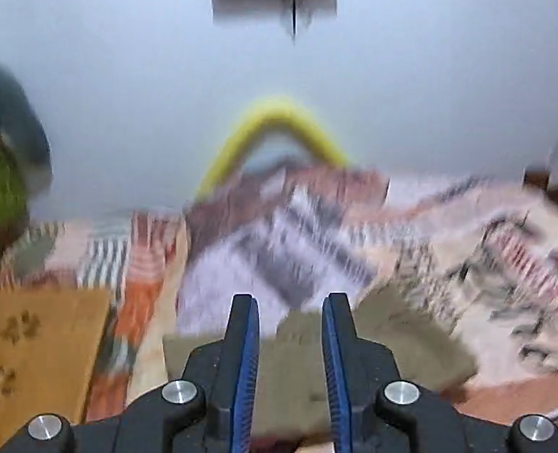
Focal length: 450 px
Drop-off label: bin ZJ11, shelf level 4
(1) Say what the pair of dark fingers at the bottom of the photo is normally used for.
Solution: gripping and picking up objects
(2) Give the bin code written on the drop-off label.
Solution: ZJ11
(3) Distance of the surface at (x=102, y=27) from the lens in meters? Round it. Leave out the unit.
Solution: 1.3
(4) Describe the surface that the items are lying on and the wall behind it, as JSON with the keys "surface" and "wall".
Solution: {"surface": "patterned, multicoloured fabric", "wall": "plain, pale blue-grey"}
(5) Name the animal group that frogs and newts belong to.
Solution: amphibians
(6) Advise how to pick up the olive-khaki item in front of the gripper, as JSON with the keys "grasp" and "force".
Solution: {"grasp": "pinch a raised fold or edge", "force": "gentle"}
